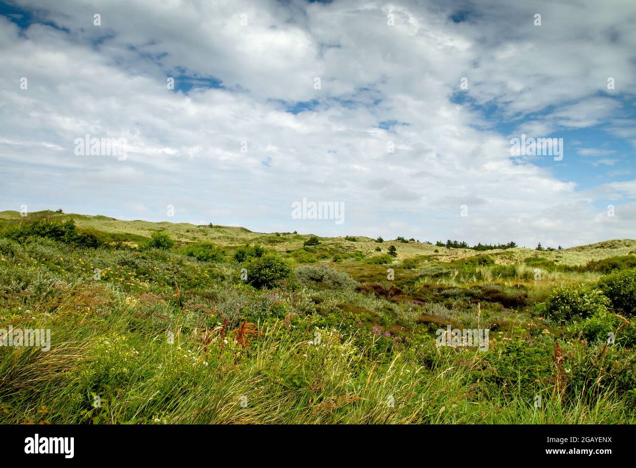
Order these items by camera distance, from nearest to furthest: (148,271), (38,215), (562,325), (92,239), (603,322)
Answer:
1. (603,322)
2. (562,325)
3. (148,271)
4. (92,239)
5. (38,215)

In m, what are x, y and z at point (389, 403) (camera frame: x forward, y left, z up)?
(3.08, -0.64, -1.53)

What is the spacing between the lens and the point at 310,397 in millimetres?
3215

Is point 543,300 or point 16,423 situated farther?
point 543,300

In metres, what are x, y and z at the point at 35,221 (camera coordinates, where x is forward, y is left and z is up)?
(16.59, 13.70, 0.63)

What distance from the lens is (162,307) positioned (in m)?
6.43

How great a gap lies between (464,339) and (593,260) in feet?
85.4

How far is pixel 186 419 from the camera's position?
8.61ft

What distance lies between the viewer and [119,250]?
15.4 meters

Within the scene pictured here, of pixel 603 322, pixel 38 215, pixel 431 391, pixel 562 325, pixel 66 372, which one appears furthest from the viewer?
pixel 38 215

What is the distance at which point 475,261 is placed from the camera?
29.2 m

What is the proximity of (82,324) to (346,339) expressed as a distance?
4.18 metres

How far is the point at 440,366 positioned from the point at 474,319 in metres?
6.27

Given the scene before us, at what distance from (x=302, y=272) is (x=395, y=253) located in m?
33.3

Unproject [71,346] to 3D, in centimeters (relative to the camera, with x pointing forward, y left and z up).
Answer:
(337, 243, -111)

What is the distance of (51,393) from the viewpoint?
2682 millimetres

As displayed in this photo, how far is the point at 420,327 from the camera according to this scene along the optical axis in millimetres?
8719

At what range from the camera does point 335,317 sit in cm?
776

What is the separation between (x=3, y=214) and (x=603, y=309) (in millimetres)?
104909

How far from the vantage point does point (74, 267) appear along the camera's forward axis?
10250mm
